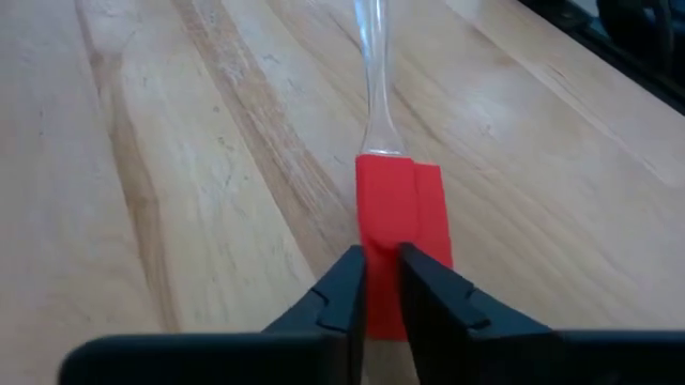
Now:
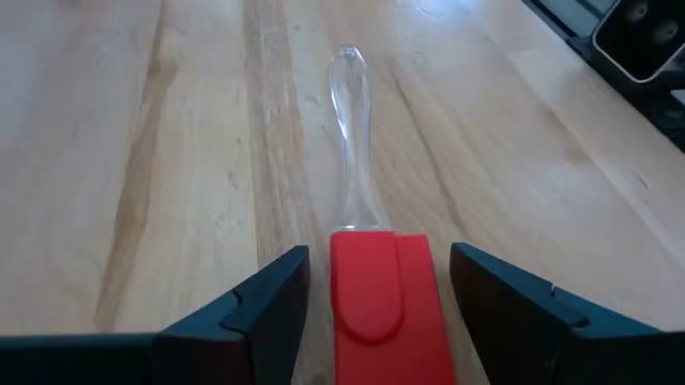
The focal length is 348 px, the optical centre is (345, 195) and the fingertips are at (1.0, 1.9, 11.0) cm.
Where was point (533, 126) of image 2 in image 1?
[465, 43]
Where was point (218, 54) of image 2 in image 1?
[158, 31]
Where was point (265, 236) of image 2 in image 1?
[274, 181]
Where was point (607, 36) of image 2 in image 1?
out of view
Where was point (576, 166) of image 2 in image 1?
[507, 68]
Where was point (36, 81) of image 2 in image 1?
out of view
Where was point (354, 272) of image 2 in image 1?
[379, 191]
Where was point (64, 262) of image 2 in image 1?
[95, 250]
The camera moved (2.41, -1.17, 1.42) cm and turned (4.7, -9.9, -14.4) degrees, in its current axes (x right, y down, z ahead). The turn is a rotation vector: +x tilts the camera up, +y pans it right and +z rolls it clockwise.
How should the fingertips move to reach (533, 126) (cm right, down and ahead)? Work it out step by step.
Match in image 1: (465, 43)
Lens distortion: small
With the camera's turn undone = (465, 43) rotated by (-4.7, 9.9, 14.4) degrees = (566, 108)
Parallax in x = 566 - 533 = 33 px
Pixels from centre = 566 - 345 = 221 px
Depth = (focal length × move right - pixels from centre × move ahead) / parallax = (348 × 2.41 - 221 × 1.42) / 33 = (838.68 - 313.82) / 33 = 524.86 / 33 = 15.9 cm
Right of the camera = (x - centre x) × depth / focal length = (533 - 345) × 15.9 / 348 = 8.6 cm
Down from the camera = (y - centre y) × depth / focal length = (126 - 195) × 15.9 / 348 = -3.2 cm
Offset = (right, down, depth) - fingertips = (8.6, -3.2, 15.9) - (1.0, 1.9, 11.0) = (7.6, -5.1, 4.9) cm
Between the fingers? no
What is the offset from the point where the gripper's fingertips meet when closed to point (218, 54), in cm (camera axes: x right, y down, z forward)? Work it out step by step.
Match in image 1: (158, 31)
Lens distortion: small
With the camera's turn undone = (158, 31) rotated by (-4.7, 9.9, 14.4) degrees = (272, 43)
Parallax in x = 272 - 218 = 54 px
Pixels from centre = 272 - 345 = -73 px
Depth = (focal length × move right - pixels from centre × move ahead) / parallax = (348 × 2.41 - (-73) × 1.42) / 54 = (838.68 - (-103.66)) / 54 = 942.34 / 54 = 17.5 cm
Right of the camera = (x - centre x) × depth / focal length = (218 - 345) × 17.5 / 348 = -6.4 cm
Down from the camera = (y - centre y) × depth / focal length = (54 - 195) × 17.5 / 348 = -7.1 cm
Offset = (right, down, depth) - fingertips = (-6.4, -7.1, 17.5) - (1.0, 1.9, 11.0) = (-7.4, -9.0, 6.5) cm
Between the fingers? no
